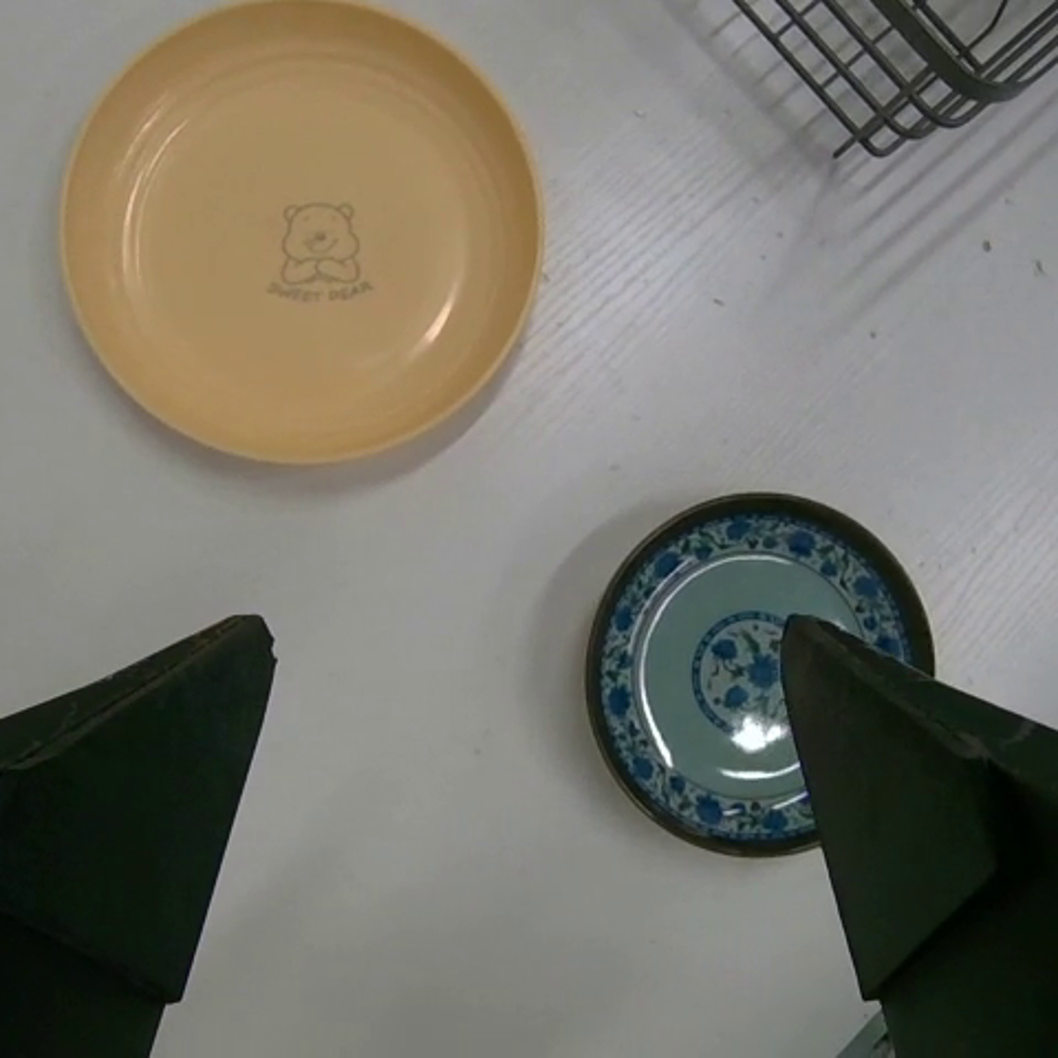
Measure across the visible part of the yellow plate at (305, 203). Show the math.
Actual span ≈ 19.8 cm
Edges: (62, 231), (541, 231)
Span in the image = 541 - 62 = 479 px
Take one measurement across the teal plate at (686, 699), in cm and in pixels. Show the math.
Actual span ≈ 14.9 cm
Edges: (645, 810), (846, 518)
Span in the image = √((846 - 645)² + (810 - 518)²) = 354 px
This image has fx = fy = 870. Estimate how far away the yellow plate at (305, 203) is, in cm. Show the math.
Depth = focal length · actual span / span in the image = 870 · 19.8 / 479 = 36.0 cm
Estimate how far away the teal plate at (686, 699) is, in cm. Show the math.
Depth = focal length · actual span / span in the image = 870 · 14.9 / 354 = 36.6 cm
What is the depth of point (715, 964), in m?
0.378
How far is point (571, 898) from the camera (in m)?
0.375
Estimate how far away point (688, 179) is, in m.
0.393
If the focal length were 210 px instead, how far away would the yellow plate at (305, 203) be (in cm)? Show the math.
Depth = focal length · actual span / span in the image = 210 · 19.8 / 479 = 8.7 cm
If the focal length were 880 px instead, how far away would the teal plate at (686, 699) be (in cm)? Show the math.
Depth = focal length · actual span / span in the image = 880 · 14.9 / 354 = 37.0 cm
